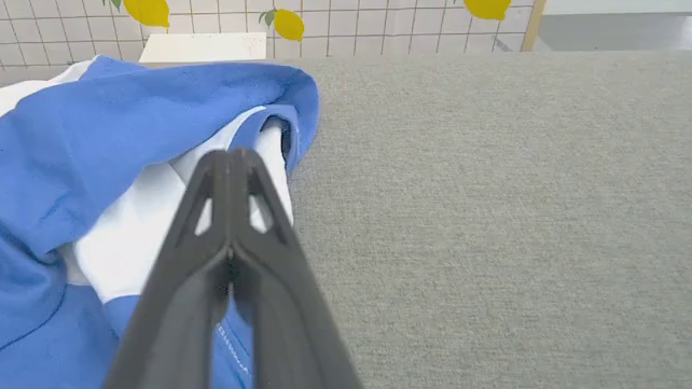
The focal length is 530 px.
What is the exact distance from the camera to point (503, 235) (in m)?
0.308

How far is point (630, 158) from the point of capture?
14.37 inches

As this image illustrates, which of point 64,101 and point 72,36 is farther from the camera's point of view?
point 72,36

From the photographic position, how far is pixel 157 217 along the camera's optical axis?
0.823 ft

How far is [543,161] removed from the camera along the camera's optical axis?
35.5 cm

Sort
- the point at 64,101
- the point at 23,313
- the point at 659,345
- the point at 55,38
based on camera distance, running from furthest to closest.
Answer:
the point at 55,38
the point at 659,345
the point at 64,101
the point at 23,313

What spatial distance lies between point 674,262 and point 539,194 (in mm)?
67

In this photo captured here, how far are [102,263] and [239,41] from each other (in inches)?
28.02

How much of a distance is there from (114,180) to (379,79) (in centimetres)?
23.2

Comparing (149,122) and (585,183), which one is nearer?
(149,122)

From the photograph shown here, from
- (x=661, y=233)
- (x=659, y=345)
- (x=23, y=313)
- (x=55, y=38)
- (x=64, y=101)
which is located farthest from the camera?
(x=55, y=38)

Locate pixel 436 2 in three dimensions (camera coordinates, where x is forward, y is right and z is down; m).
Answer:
(0.899, 0.145, -0.315)

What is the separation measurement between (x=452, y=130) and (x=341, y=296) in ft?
0.500

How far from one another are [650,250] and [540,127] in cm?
10.2

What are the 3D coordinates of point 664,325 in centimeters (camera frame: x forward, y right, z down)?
(28.0, 13.7, 5.7)

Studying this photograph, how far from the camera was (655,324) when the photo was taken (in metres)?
0.280

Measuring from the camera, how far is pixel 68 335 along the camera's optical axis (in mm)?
210

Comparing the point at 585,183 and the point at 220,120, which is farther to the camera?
the point at 585,183

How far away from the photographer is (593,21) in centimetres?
115.5

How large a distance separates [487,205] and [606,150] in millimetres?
99

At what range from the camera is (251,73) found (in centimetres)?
31.3

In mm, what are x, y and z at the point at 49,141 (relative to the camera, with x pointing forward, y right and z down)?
(228, -139, -24)

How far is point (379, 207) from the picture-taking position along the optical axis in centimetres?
31.3
